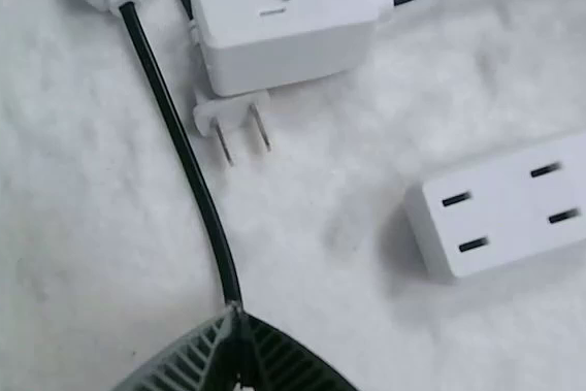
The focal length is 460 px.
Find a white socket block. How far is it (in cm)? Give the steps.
Pixel: (475, 226)
Edges: (496, 156), (527, 257)
Size in the image = √((527 - 496)² + (257 - 156)²) = 106 px
Real size ≈ 2.8 cm
Depth = focal length × real size / size in the image = 460 × 2.8 / 106 = 12.2 cm
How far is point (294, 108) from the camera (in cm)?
14.9
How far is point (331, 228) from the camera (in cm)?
14.0
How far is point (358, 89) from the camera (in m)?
0.15
